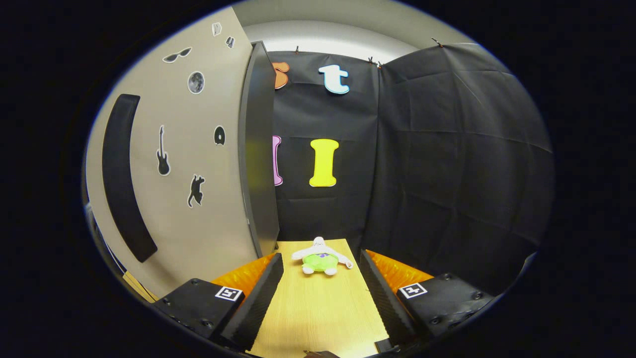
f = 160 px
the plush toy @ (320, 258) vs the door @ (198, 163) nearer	the door
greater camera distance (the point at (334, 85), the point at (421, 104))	the point at (334, 85)
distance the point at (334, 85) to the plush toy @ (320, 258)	40 in
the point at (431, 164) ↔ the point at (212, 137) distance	31 in
